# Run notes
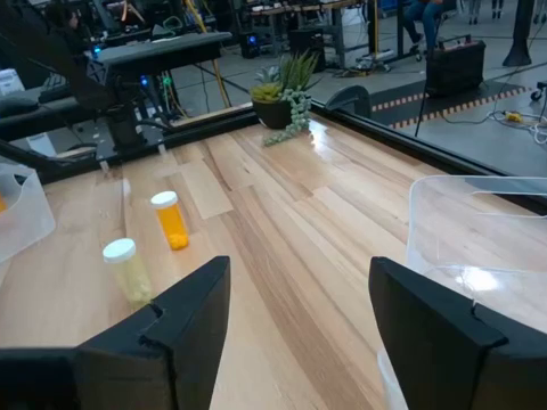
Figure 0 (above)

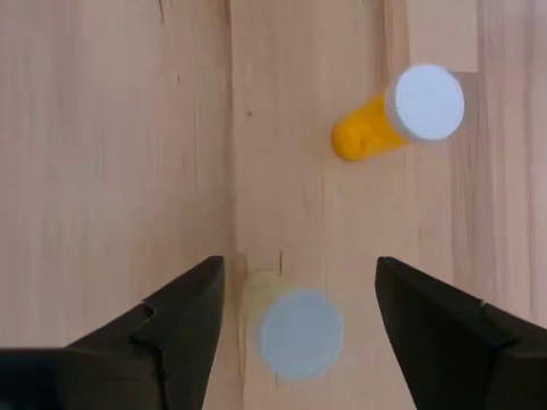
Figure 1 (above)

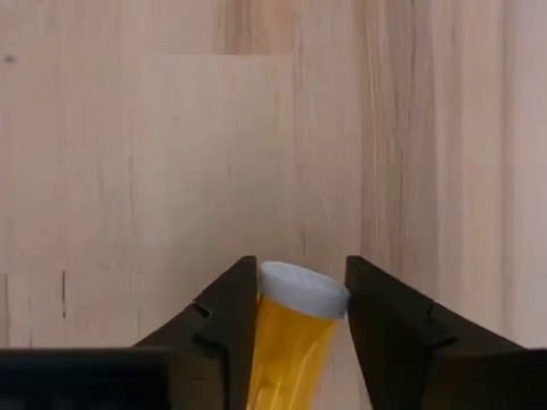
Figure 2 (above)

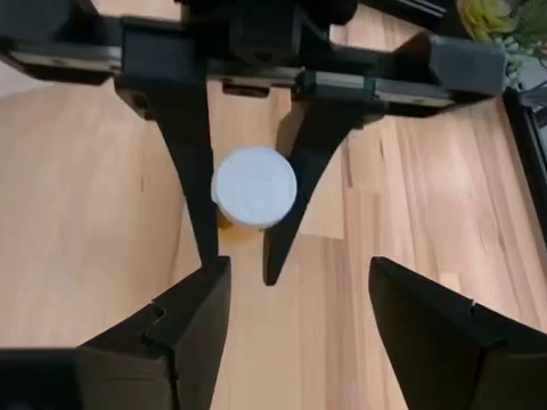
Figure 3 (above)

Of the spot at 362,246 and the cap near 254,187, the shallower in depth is the cap near 254,187.
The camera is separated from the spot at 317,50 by 13.4 centimetres.
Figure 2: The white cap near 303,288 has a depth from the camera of 9.5 centimetres.
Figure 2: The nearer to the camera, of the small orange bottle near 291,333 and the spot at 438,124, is the small orange bottle near 291,333.
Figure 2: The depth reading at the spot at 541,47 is 12.3 centimetres.
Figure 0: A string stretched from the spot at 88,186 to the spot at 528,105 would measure 331.5 centimetres.
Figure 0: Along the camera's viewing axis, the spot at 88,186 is 61.0 centimetres out.
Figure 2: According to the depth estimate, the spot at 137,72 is 11.1 centimetres from the camera.
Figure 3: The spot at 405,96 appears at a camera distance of 14.7 centimetres.
